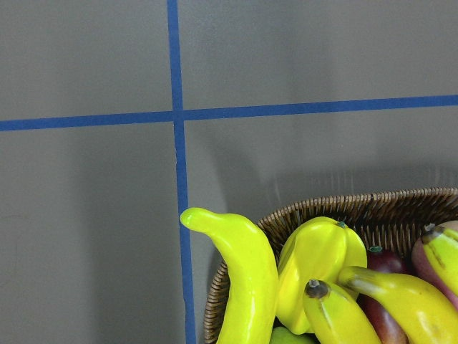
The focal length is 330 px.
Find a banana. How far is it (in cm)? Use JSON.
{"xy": [338, 320], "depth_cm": 21.4}
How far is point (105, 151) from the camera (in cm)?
32.3
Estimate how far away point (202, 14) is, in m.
0.317
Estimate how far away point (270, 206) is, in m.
0.323
